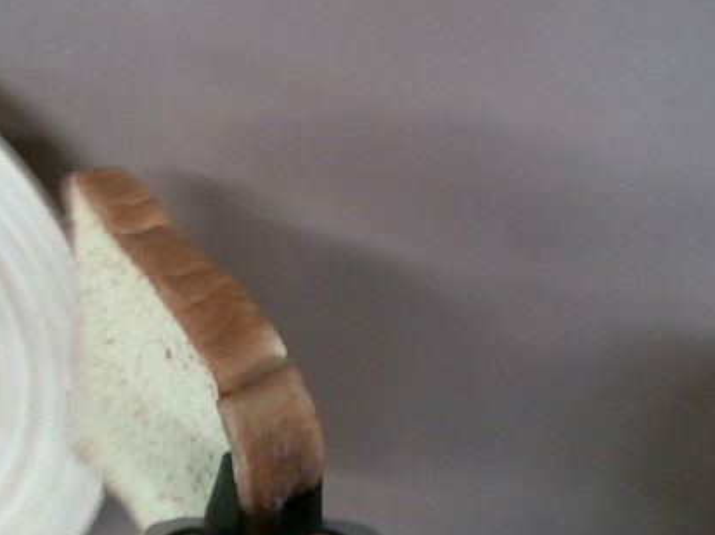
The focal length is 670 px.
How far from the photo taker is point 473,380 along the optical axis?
325mm

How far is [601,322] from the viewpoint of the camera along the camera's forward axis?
322 millimetres

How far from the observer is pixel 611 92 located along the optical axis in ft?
0.932

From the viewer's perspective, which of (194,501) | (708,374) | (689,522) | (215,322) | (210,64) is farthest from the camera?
(689,522)

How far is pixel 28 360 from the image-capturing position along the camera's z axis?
0.894 feet

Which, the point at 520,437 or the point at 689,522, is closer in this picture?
the point at 520,437

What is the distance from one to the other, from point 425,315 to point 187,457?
16.0cm

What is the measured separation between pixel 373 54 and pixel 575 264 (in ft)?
0.433

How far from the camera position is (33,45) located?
250mm

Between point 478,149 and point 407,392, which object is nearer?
point 478,149

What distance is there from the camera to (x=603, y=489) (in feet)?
1.172

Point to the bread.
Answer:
(168, 386)

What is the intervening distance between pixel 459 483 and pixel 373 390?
73 millimetres

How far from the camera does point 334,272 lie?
0.975 ft

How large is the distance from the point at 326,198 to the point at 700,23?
169 mm

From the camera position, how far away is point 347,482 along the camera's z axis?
1.106 ft

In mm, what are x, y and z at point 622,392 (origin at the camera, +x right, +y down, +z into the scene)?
(130, 61, 337)

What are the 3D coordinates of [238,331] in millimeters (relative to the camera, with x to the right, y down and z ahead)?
(-26, 14, 142)
